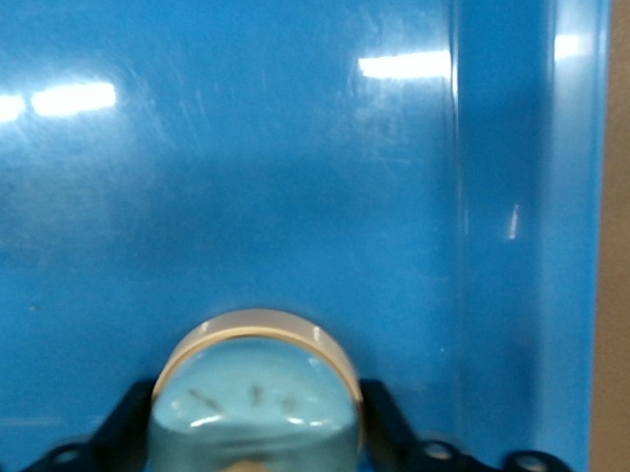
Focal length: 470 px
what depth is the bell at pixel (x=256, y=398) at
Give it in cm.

Close to 11.9 cm.

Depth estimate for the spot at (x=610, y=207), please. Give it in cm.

Approximately 14.4 cm.

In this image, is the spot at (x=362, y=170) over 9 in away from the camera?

no

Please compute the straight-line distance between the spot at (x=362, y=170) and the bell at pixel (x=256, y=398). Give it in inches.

Looks like 2.7 in.

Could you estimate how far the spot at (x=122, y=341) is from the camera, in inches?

It's 5.7 in away.

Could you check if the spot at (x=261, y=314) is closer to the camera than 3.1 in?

no

